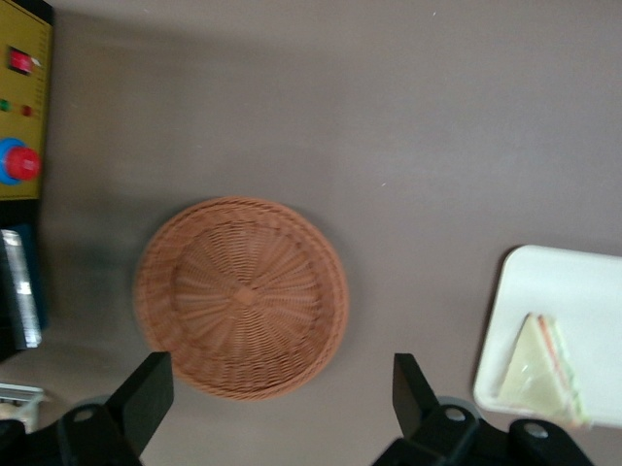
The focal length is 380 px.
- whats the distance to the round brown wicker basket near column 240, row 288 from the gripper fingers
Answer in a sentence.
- Measured from the fingertips, the round brown wicker basket near column 240, row 288 is 40.4 centimetres away.
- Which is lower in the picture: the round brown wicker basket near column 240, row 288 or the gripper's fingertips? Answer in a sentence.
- In the picture, the gripper's fingertips appear lower than the round brown wicker basket near column 240, row 288.
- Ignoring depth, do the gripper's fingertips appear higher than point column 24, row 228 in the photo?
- No.
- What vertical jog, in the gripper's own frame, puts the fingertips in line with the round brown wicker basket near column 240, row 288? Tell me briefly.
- The gripper should go 8.7 centimetres down.
